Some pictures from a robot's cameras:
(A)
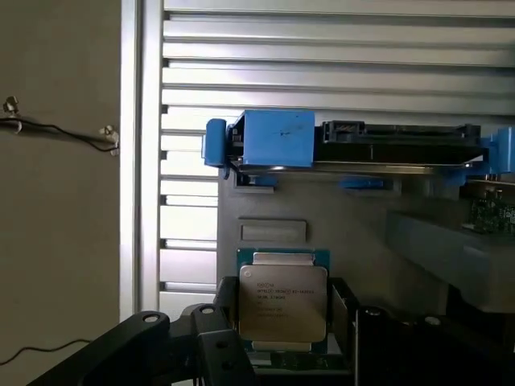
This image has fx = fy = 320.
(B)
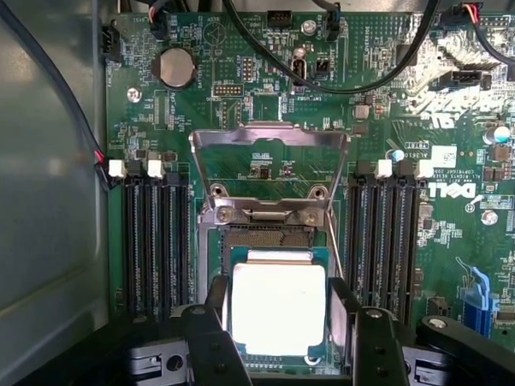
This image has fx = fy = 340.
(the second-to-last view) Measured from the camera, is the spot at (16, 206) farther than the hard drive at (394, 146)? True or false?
true
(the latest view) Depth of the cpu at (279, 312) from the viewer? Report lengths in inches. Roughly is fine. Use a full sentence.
Looking through the camera, the cpu at (279, 312) is about 5 inches away.
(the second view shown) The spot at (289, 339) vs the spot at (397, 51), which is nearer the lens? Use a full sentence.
Comparing how far the spot at (289, 339) and the spot at (397, 51) are from the camera, the nearer is the spot at (289, 339).
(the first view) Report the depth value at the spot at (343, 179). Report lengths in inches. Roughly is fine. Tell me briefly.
The spot at (343, 179) is at a depth of 10 inches.
